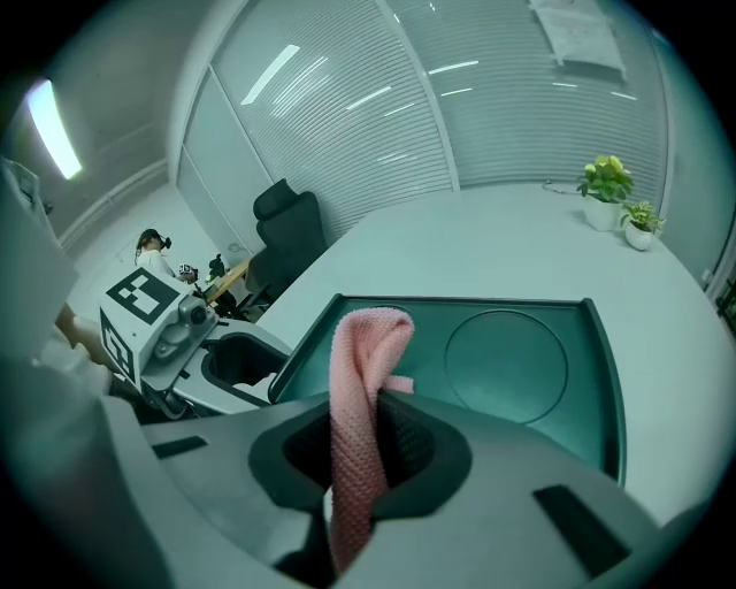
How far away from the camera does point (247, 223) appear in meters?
1.44

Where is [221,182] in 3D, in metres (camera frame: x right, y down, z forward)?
(-1.338, -1.074, 1.131)

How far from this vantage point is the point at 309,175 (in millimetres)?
863

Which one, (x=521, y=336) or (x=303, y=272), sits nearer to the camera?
(x=521, y=336)

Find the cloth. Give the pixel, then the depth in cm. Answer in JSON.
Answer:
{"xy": [366, 345], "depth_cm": 10.0}

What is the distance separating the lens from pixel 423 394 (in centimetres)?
10.1

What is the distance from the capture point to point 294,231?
3.319 feet

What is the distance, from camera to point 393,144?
1.985 ft

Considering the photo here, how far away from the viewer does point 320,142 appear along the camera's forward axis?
27.55 inches

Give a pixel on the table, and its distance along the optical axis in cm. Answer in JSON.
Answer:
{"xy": [461, 247], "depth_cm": 30.9}

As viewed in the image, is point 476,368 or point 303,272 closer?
point 476,368

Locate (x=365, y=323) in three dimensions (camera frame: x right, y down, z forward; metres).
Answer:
(-0.001, 0.015, 0.101)

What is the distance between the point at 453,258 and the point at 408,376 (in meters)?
0.26

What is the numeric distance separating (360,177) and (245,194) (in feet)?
3.60

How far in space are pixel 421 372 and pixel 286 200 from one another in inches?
45.49

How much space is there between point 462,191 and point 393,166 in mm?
329

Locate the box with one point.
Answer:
(518, 403)

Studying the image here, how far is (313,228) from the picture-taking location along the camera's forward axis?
3.265ft

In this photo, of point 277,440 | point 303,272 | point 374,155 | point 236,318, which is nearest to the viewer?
point 277,440

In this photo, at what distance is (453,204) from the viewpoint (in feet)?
1.69
